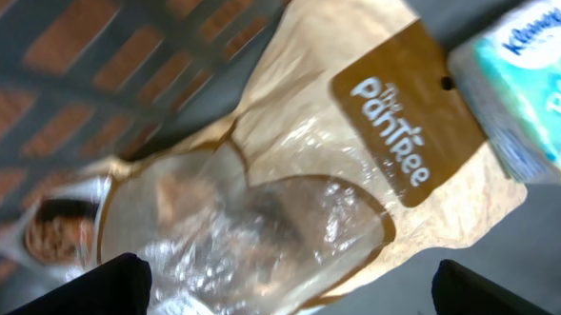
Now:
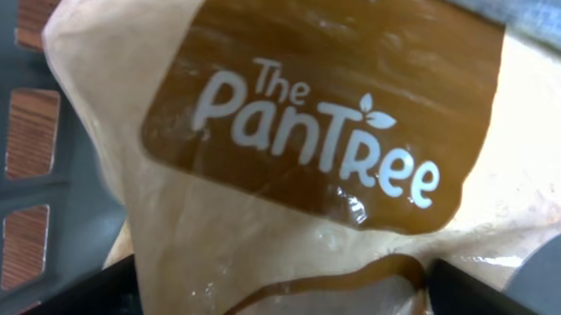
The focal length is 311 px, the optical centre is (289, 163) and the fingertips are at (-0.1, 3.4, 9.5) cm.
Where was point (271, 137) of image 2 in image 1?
[376, 118]
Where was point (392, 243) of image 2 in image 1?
[389, 195]
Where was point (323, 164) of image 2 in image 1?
[387, 141]
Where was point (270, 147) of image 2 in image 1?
[372, 121]
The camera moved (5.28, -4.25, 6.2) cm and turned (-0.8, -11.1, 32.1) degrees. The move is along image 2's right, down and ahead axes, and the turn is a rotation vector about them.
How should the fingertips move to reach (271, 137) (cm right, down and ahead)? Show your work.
In image 1: (376, 118)
Lens distortion: small
Without the rotation = (376, 118) rotated by (0.8, 11.1, -32.1) degrees = (400, 51)
Shift in x = 400 - 271 = 129 px
Pixels from centre = 400 - 289 = 111 px
Depth = (focal length × move right - pixels from centre × move ahead) / shift = (311 × 5.28 - 111 × 6.2) / 129 = (1642.08 - 688.2) / 129 = 953.88 / 129 = 7.4 cm
Right of the camera = (x - centre x) × depth / focal length = (271 - 289) × 7.4 / 311 = -0.4 cm
Down from the camera = (y - centre y) × depth / focal length = (137 - 163) × 7.4 / 311 = -0.6 cm
From the fingertips = (right, down, depth) - fingertips = (-0.4, -0.6, 7.4) - (-0.1, 3.4, 9.5) = (-0.3, -4.0, -2.1) cm
Between the fingers? no
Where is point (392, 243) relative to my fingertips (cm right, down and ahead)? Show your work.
In image 1: (389, 195)
Lens distortion: small
Without the rotation = (389, 195) rotated by (0.8, 11.1, -32.1) degrees = (458, 113)
Shift in y = 113 - 243 = -130 px
Pixels from centre = 113 - 163 = -50 px
Depth = (focal length × move down - pixels from centre × move ahead) / shift = (311 × (-4.25) - (-50) × 6.2) / (-130) = (-1321.75 - (-310)) / (-130) = -1011.75 / (-130) = 7.8 cm
Right of the camera = (x - centre x) × depth / focal length = (392 - 289) × 7.8 / 311 = 2.6 cm
Down from the camera = (y - centre y) × depth / focal length = (243 - 163) × 7.8 / 311 = 2.0 cm
From the fingertips = (right, down, depth) - fingertips = (2.6, 2.0, 7.8) - (-0.1, 3.4, 9.5) = (2.7, -1.4, -1.7) cm
Between the fingers? no
